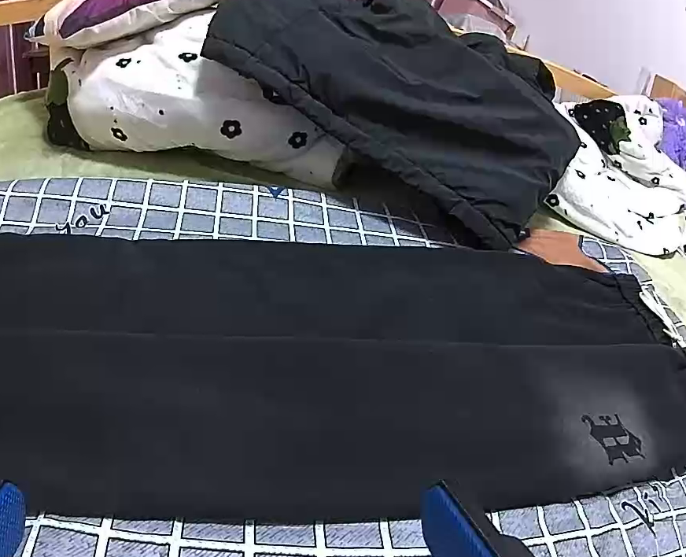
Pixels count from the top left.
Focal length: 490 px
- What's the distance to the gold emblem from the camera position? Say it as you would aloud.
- Can't see any gold emblem.
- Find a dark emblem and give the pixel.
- 617,439
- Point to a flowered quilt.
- 169,106
